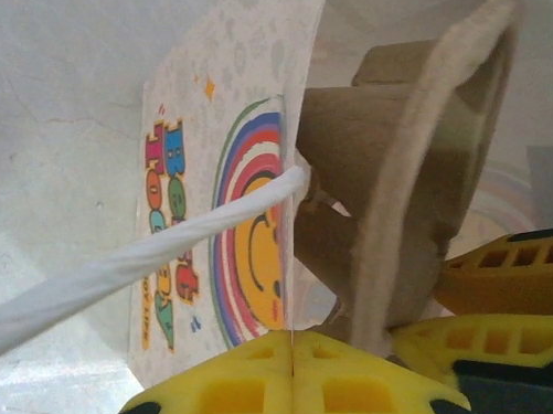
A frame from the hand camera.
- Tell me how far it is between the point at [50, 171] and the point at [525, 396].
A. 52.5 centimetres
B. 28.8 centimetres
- B
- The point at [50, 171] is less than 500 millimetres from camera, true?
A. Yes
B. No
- A
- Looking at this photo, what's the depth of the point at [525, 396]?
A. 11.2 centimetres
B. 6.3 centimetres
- A
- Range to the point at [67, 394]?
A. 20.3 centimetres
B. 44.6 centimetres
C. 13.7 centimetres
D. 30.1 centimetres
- D
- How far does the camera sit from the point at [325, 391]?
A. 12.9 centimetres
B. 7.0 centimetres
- B
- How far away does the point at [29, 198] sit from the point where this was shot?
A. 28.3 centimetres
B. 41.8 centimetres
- A
